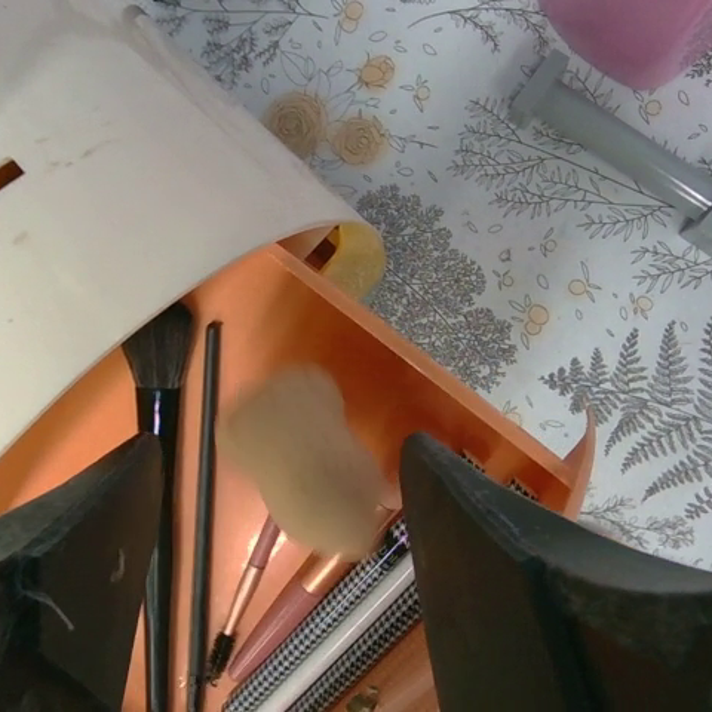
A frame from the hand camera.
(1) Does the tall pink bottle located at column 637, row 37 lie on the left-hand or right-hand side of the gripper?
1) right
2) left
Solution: 1
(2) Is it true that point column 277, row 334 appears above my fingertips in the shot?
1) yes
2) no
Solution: 1
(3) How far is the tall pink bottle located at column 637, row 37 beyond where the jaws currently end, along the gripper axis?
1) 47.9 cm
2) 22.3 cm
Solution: 2
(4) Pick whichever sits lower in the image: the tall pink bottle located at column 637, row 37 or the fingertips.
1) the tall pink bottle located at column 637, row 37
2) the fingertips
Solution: 2
